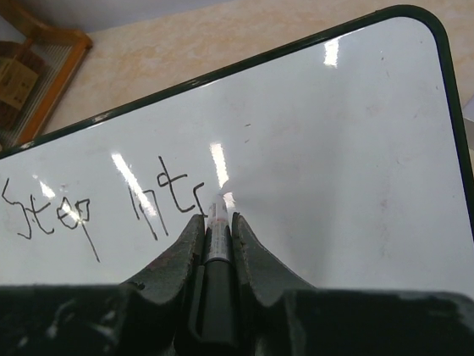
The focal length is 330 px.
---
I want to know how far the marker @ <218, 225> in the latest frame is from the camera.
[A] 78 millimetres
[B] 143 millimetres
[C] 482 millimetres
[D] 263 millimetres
B
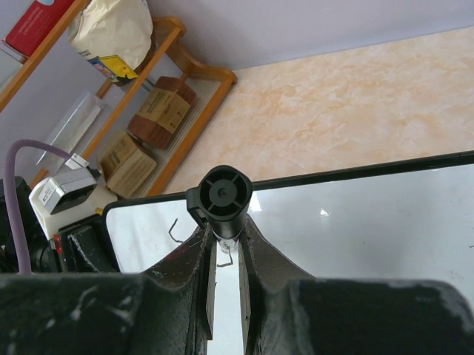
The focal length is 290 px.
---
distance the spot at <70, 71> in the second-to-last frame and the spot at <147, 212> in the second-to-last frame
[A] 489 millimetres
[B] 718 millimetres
A
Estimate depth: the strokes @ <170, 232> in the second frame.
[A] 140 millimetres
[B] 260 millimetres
B
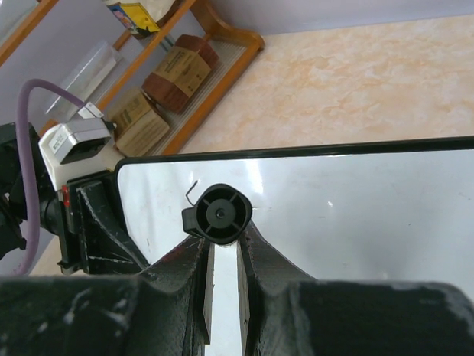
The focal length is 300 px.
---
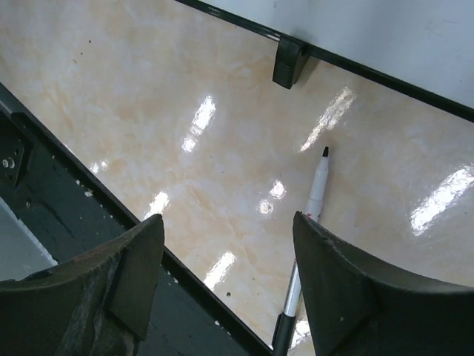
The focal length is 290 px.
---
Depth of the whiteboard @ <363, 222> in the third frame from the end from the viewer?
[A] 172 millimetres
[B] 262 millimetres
A
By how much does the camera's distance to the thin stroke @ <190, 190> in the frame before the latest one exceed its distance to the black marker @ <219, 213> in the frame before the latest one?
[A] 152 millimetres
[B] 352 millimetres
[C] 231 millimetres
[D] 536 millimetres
A
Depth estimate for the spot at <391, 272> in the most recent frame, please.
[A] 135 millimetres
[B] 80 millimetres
B
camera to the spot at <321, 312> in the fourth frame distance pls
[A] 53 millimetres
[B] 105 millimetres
B
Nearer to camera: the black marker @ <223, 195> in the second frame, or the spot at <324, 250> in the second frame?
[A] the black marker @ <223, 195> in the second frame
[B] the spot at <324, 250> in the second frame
A
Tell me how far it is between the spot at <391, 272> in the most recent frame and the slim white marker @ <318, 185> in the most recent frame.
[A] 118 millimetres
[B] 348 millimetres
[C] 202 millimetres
A
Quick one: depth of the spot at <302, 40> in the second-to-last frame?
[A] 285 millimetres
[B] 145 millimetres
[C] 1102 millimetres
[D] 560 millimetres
D
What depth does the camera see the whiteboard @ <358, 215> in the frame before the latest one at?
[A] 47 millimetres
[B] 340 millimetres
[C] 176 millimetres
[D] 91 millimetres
C
